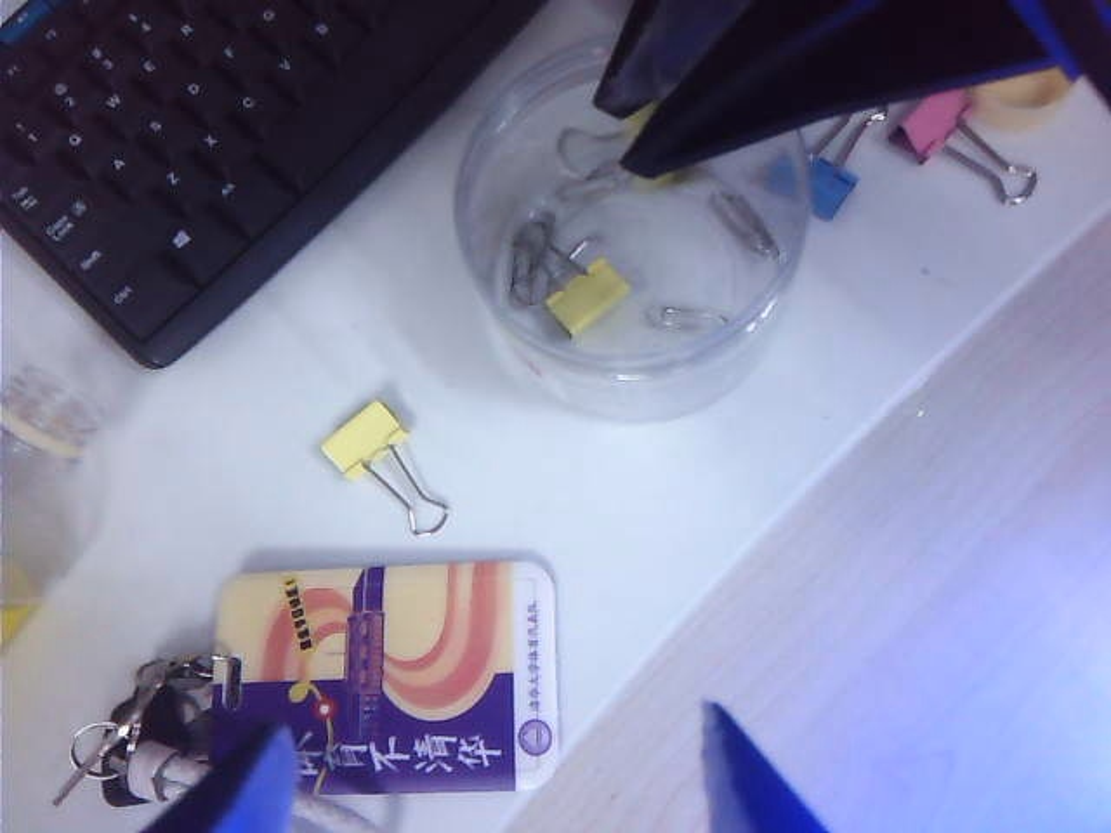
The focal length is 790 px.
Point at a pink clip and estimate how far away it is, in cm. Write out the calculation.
Location: (931, 122)
Opposite edges: (916, 107), (951, 133)
Size in pixels = sqrt((951 - 916)**2 + (133 - 107)**2) = 44 px
True size ~ 1.5 cm
Depth = focal length * true size / size in pixels = 790 * 1.5 / 44 = 26.9 cm
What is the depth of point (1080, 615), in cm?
28.8
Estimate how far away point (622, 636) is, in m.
0.253
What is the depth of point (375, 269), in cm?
29.2
